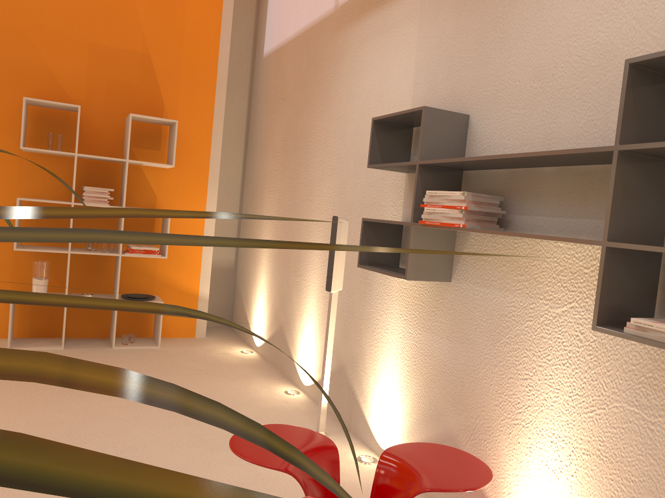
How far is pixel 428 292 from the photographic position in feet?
9.47

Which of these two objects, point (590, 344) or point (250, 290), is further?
point (250, 290)

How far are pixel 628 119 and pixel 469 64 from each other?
1.17m

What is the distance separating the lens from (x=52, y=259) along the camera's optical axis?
16.5 ft

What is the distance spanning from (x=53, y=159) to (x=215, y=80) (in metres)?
1.62

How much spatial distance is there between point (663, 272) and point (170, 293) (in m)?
4.51

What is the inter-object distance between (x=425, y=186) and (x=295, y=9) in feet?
9.76

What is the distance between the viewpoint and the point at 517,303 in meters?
2.33

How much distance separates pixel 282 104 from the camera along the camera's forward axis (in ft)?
16.6

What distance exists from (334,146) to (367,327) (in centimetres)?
133

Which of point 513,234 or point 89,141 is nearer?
point 513,234

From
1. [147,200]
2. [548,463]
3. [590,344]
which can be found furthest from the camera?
[147,200]

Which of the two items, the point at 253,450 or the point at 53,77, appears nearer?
the point at 253,450

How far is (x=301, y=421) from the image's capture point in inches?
143

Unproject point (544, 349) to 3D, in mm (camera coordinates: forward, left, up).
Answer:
(2184, -804, -383)

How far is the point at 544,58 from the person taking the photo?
228 centimetres

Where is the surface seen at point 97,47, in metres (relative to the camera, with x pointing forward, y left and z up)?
(5.01, 2.05, 1.75)

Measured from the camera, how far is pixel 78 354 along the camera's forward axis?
15.3 ft

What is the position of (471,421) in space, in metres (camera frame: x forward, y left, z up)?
(2.53, -0.61, -0.76)

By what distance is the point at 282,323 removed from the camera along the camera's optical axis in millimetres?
4731

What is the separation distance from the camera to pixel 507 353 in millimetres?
2361

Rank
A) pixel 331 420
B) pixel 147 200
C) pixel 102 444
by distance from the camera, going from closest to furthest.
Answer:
pixel 102 444 → pixel 331 420 → pixel 147 200

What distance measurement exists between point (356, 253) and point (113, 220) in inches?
105
